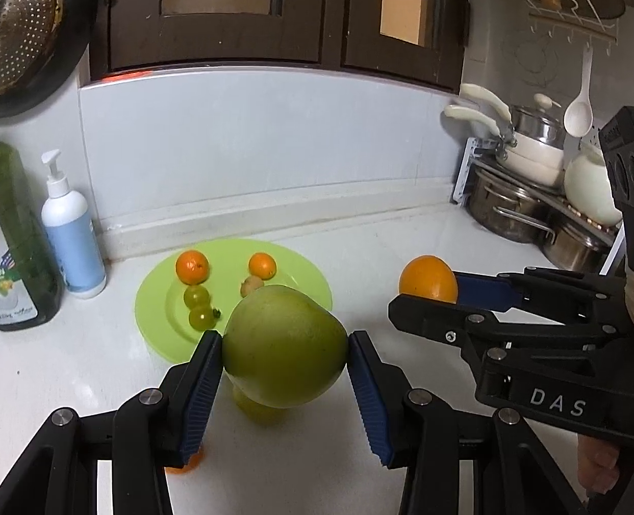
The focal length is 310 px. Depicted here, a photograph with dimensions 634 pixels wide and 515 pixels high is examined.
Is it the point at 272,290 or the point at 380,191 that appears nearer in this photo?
the point at 272,290

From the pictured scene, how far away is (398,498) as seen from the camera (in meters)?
0.188

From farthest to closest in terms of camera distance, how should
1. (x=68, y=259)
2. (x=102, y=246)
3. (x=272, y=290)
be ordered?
(x=102, y=246), (x=68, y=259), (x=272, y=290)

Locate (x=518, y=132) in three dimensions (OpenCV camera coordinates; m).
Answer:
(0.434, -0.259, 0.525)

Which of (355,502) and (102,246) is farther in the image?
(102,246)

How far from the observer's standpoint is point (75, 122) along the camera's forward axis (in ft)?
0.901

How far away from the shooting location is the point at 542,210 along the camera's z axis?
537 mm

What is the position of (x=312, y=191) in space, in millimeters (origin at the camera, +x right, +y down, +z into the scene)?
(-6, -111, 519)

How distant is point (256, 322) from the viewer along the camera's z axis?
103 millimetres

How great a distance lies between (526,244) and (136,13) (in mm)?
835

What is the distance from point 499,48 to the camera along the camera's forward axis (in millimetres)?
525

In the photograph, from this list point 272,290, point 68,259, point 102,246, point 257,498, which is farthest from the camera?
point 102,246

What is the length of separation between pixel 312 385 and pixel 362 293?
30.3cm

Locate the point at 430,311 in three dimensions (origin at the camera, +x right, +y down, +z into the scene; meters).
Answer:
(0.052, 0.024, 0.135)

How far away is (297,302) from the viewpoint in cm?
10.9

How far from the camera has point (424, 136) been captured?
58.0 cm

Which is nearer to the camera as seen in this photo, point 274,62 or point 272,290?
point 272,290

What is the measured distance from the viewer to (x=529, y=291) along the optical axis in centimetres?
14.6

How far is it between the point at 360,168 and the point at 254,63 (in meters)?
0.259

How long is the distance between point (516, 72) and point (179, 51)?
754 mm

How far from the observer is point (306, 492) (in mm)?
189

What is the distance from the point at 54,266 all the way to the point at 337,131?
0.462 m

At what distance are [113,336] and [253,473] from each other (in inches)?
8.28
